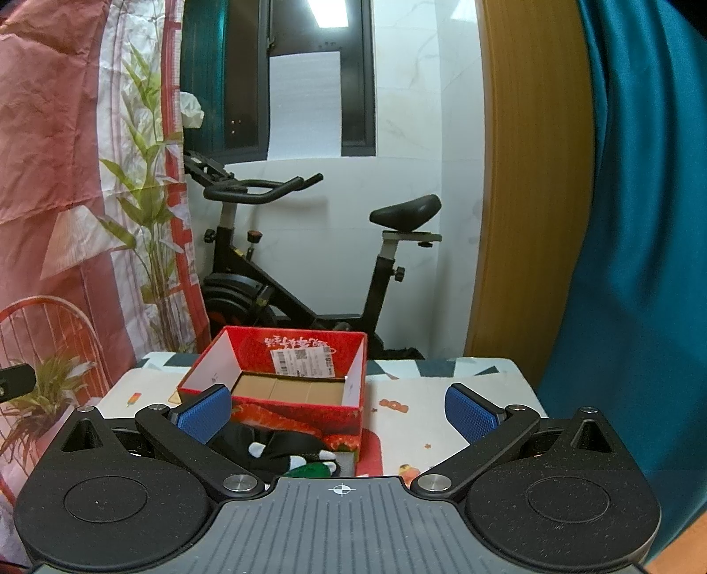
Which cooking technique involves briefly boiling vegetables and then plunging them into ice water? Blanching
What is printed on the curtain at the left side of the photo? Green leafy plants and a chair
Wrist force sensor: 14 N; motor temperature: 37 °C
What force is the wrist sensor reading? The wrist force sensor reads 14 N.
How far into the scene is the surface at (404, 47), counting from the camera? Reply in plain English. The picture puts the surface at (404, 47) at a depth of 1019 millimeters.
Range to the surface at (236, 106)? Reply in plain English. Along the camera's viewing axis, the surface at (236, 106) is 1352 millimeters out.
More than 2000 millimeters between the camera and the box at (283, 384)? no
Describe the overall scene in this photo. A robot gripper with two blue-padded jaws faces a table holding an open red box with dark items in front of it. Behind the table, an exercise bike stands against a pale wall beneath a window. A printed curtain hangs on the left and a plain teal one on the right.
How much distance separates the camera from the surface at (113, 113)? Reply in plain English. Looking through the camera, the surface at (113, 113) is about 553 millimeters away.
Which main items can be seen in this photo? Exercise bike, open box, table, curtains, window, gripper
